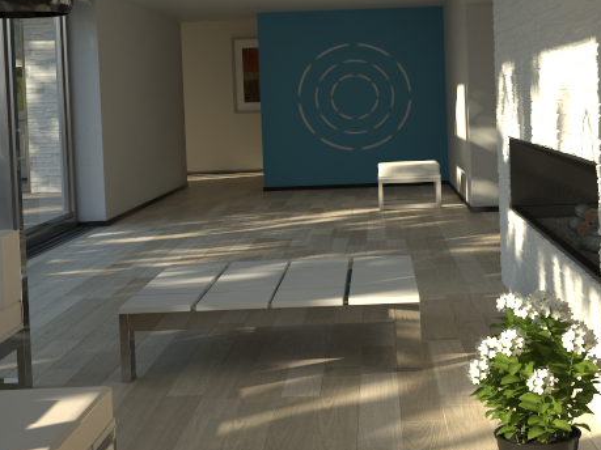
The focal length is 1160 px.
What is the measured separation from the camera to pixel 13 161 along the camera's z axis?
8966 mm

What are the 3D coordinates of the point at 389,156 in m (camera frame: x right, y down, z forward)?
(1.10, -0.85, 14.24)

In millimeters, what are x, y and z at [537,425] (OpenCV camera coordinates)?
(644, 545, 3159)

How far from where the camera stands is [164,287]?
5.29 m

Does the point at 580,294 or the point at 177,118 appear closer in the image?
the point at 580,294

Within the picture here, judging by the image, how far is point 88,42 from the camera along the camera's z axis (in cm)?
1087

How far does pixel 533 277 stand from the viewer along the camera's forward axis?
5474mm

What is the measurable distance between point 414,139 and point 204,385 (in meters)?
9.78

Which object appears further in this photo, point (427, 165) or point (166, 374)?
point (427, 165)

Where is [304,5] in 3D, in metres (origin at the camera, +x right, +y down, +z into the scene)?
(0.04, -2.54, 13.33)

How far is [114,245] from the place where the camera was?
9547 mm

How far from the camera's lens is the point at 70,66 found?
1090cm

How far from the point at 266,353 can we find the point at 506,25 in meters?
2.21

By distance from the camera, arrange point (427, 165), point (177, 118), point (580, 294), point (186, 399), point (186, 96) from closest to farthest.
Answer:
point (580, 294) → point (186, 399) → point (427, 165) → point (177, 118) → point (186, 96)

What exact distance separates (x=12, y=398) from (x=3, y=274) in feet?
4.65

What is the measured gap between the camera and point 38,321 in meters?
6.33

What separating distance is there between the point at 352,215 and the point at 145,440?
718 centimetres

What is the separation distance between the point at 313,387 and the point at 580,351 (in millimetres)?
1705

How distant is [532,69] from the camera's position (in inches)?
203

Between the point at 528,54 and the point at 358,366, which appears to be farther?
the point at 528,54

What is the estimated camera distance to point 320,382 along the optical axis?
15.3 ft

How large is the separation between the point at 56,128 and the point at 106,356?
18.3ft

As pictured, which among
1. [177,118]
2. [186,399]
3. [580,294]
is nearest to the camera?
[580,294]
